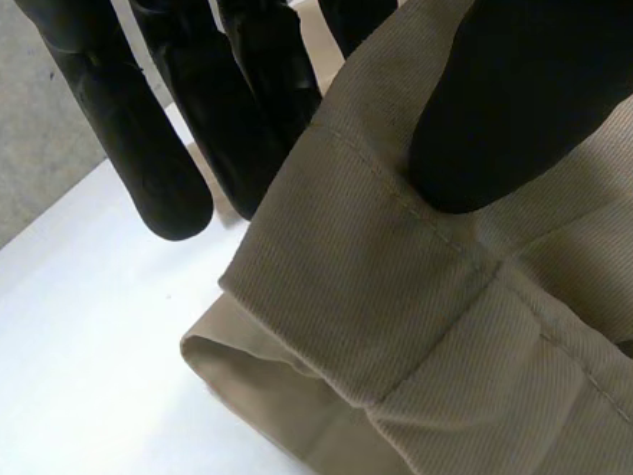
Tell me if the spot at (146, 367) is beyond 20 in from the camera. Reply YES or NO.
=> NO
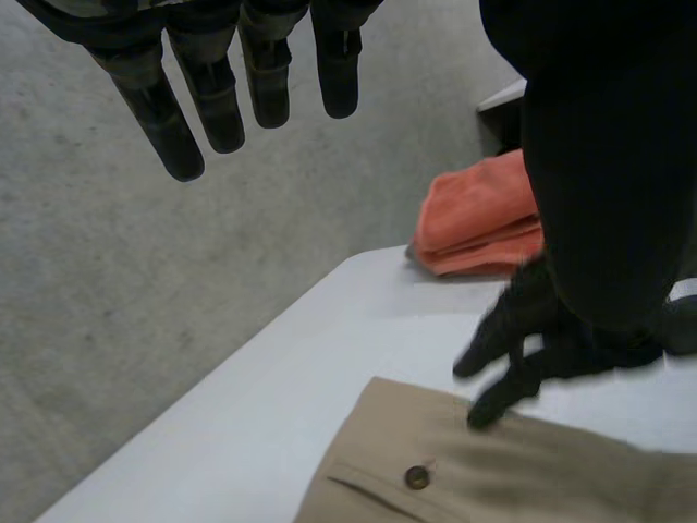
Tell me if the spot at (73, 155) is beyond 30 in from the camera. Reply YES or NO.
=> NO
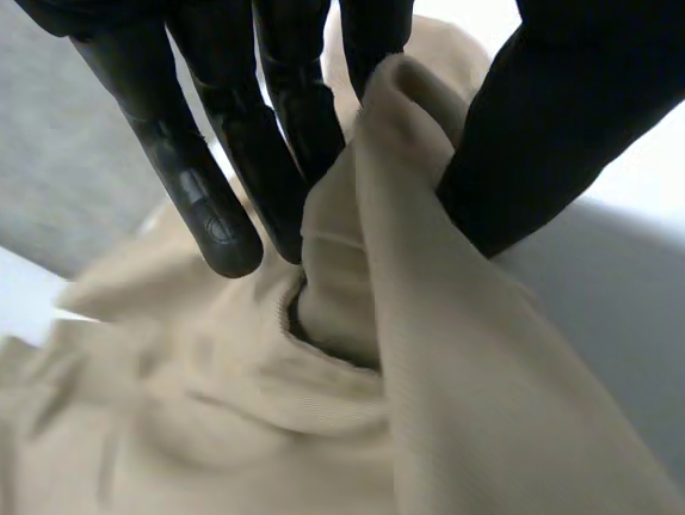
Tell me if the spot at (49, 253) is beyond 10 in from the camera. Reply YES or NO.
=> YES
